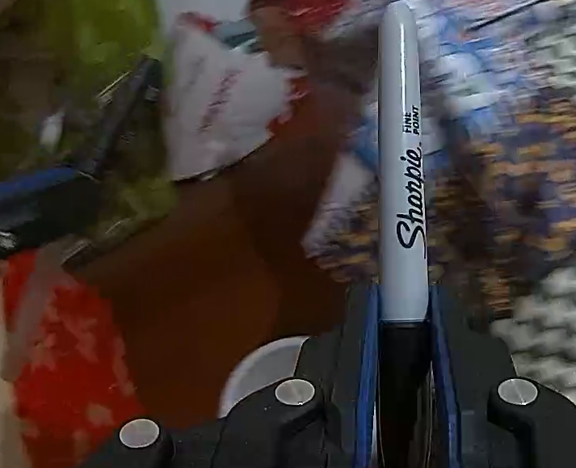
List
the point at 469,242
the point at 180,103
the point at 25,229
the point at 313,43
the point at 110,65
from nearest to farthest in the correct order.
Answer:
the point at 25,229 → the point at 469,242 → the point at 313,43 → the point at 110,65 → the point at 180,103

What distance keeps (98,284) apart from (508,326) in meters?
0.88

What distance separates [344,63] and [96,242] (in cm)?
75.0

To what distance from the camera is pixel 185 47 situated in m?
0.89

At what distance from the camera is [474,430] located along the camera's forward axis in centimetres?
7.3

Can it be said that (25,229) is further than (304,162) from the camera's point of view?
No

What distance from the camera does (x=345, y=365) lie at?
0.299 ft

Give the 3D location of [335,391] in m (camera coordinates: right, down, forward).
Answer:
(0.007, 0.028, 0.085)

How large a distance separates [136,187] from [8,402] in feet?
1.71

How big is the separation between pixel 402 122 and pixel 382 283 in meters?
0.04

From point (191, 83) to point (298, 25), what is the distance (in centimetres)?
47.5

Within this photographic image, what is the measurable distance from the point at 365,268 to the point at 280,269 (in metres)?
0.46

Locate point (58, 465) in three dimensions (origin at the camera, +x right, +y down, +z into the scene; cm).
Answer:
(-29.0, 28.2, 51.4)

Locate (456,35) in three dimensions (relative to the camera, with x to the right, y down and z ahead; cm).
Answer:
(12.0, -14.4, 32.6)

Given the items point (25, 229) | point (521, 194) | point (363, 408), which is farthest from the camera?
point (521, 194)

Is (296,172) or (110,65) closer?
(110,65)

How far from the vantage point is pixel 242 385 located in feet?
1.97

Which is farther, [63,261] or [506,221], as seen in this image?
[63,261]

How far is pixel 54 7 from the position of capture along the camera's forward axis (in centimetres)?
54.1

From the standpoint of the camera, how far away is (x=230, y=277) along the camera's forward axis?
2.956ft

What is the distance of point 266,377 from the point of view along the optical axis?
2.074 ft

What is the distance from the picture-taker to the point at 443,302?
0.11 meters

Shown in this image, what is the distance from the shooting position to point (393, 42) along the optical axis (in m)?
0.12
